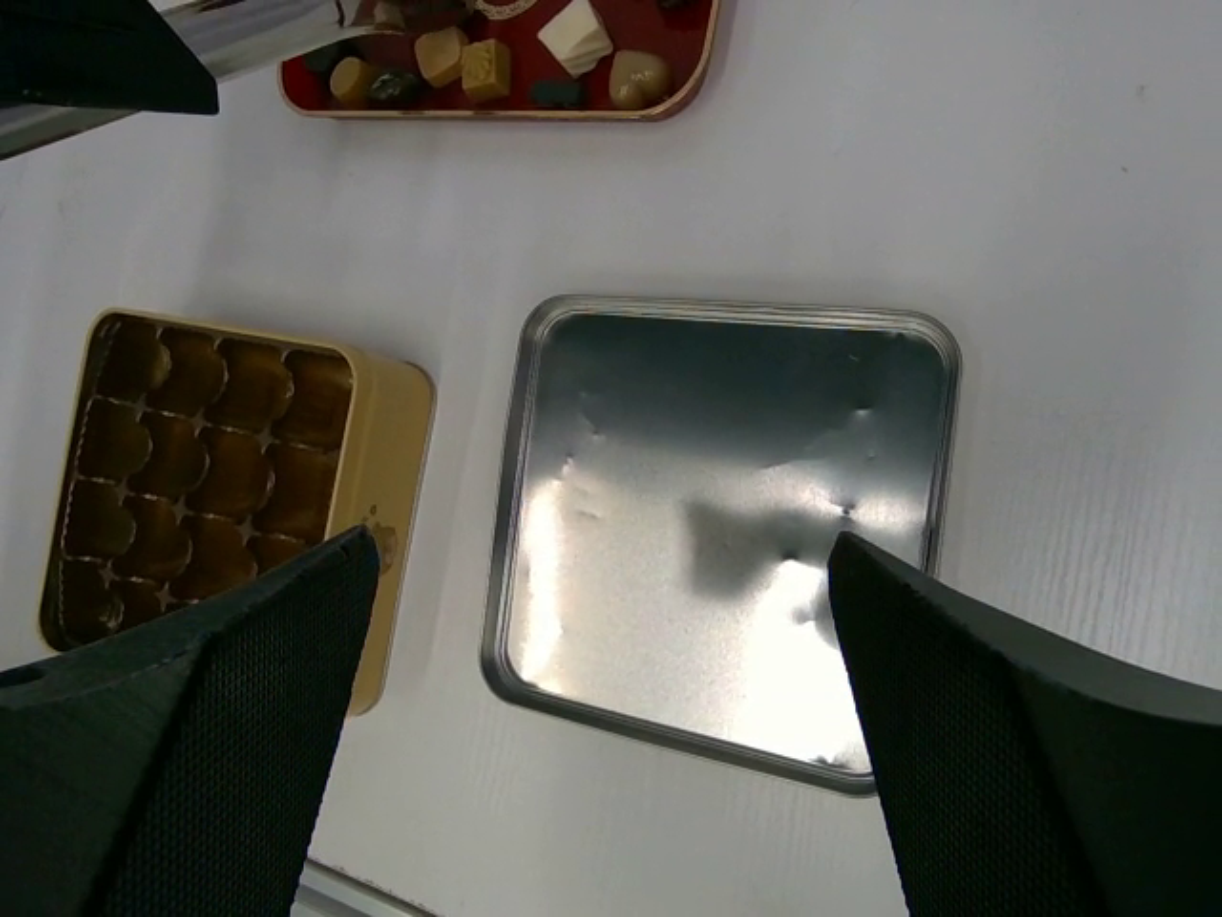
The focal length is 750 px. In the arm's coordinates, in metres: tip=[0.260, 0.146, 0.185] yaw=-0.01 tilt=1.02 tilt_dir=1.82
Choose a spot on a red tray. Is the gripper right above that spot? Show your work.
Red tray: pixel (690, 62)
Going straight down, the gripper lands at: (766, 541)
Error right in the picture ≈ -0.029 m
Error up in the picture ≈ 0.210 m
Picture right, in the arm's axes = (cos(yaw), sin(yaw)) = (cos(-0.01), sin(-0.01)) = (1.000, -0.010)
Picture up, in the arm's axes = (-sin(yaw), cos(yaw)) = (0.010, 1.000)
Move = error right · picture right + error up · picture up = -0.029 · (1.000, -0.010) + 0.210 · (0.010, 1.000) = (-0.027, 0.210) m
Goal = tip + move = (0.260, 0.146) + (-0.027, 0.210) = (0.233, 0.356) m
Distance to move = √((-0.027)² + 0.210²) = 0.212 m
Lined up (within 0.02 m)? 0.212 ≥ 0.02, so no
